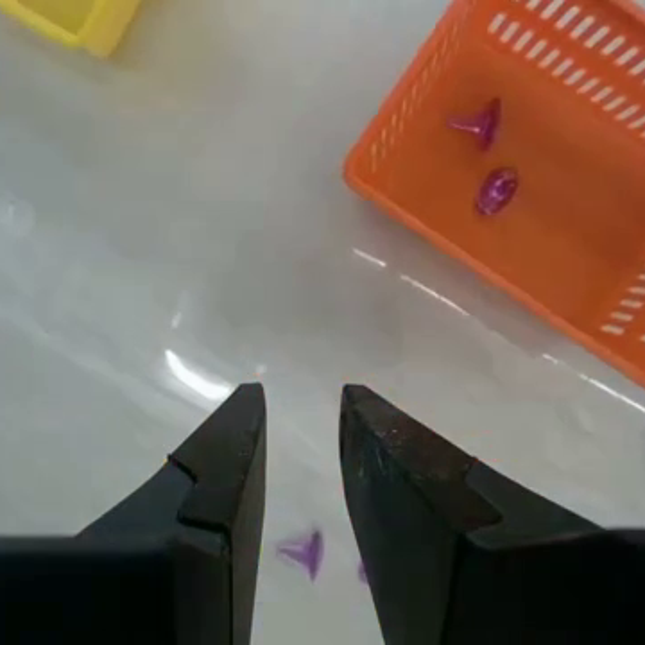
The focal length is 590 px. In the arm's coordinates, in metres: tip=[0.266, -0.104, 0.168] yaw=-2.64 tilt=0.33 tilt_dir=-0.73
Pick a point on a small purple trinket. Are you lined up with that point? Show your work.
Small purple trinket: at (500, 187)
Where the gripper would land: (321, 342)
Gap right in the picture ≈ 0.082 m
Gap up in the picture ≈ 0.073 m
Picture right, in the arm's axes = (cos(yaw), sin(yaw)) = (cos(-2.64), sin(-2.64)) = (-0.877, -0.481)
Picture up, in the arm's axes = (-sin(yaw), cos(yaw)) = (0.481, -0.877)
Move = gap right × picture right + gap up × picture up = 0.082 × (-0.877, -0.481) + 0.073 × (0.481, -0.877) = (-0.037, -0.103) m
Target = tip + move = (0.266, -0.104) + (-0.037, -0.103) = (0.229, -0.207) m
Length of the move = √((-0.037)² + (-0.103)²) = 0.109 m
Lined up (within 0.02 m)? 0.109 ≥ 0.02, so no
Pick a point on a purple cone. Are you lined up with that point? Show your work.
Purple cone: at (301, 549)
Where the gripper would land: (321, 342)
Gap right in the picture ≈ -0.010 m
Gap up in the picture ≈ -0.103 m
Picture right, in the arm's axes = (cos(yaw), sin(yaw)) = (cos(-2.64), sin(-2.64)) = (-0.877, -0.481)
Picture up, in the arm's axes = (-sin(yaw), cos(yaw)) = (0.481, -0.877)
Move = gap right × picture right + gap up × picture up = -0.010 × (-0.877, -0.481) + (-0.103) × (0.481, -0.877) = (-0.041, 0.095) m
Target = tip + move = (0.266, -0.104) + (-0.041, 0.095) = (0.225, -0.009) m
Length of the move = √((-0.041)² + 0.095²) = 0.103 m
Lined up (within 0.02 m)? 0.103 ≥ 0.02, so no
